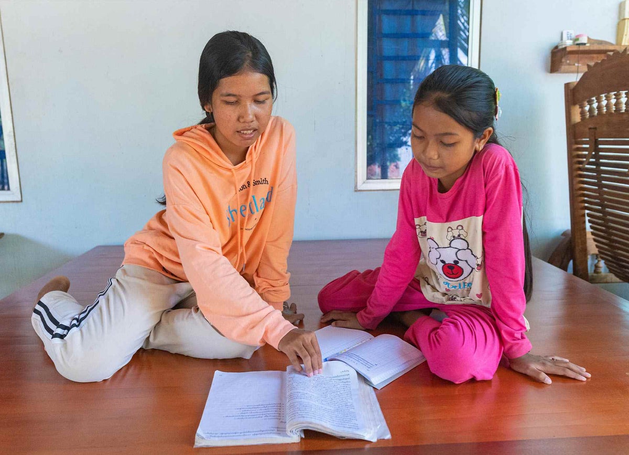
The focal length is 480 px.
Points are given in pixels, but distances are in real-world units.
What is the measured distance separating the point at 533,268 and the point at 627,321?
0.61 metres

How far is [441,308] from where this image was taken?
146 cm

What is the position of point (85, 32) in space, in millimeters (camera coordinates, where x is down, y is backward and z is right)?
(-905, -2227, -1062)

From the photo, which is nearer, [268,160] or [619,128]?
[268,160]

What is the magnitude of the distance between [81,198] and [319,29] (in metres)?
1.44

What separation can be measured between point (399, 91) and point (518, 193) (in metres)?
1.32

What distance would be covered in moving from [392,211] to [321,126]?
1.90 ft

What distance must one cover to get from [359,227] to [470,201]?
1.32 m

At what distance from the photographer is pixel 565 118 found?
89.7 inches

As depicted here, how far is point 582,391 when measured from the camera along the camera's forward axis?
1.15 metres

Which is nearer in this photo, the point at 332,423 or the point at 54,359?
the point at 332,423

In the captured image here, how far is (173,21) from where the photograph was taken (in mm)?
2246

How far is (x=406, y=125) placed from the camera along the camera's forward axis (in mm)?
2434

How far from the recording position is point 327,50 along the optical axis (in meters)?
2.32

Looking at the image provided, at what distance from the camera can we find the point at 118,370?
1.30 metres

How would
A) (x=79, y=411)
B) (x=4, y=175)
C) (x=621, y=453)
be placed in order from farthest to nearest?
(x=4, y=175)
(x=79, y=411)
(x=621, y=453)

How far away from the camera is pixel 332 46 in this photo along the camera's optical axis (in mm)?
2318

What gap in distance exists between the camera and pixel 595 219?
86.4 inches

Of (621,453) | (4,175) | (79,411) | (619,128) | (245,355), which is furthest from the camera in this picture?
(4,175)

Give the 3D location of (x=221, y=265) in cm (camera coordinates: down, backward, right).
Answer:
(10, -124, -24)

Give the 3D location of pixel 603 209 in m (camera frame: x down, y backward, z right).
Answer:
(-0.08, -2.11, 1.27)

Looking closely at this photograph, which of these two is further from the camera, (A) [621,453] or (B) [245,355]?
(B) [245,355]

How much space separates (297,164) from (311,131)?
179 millimetres
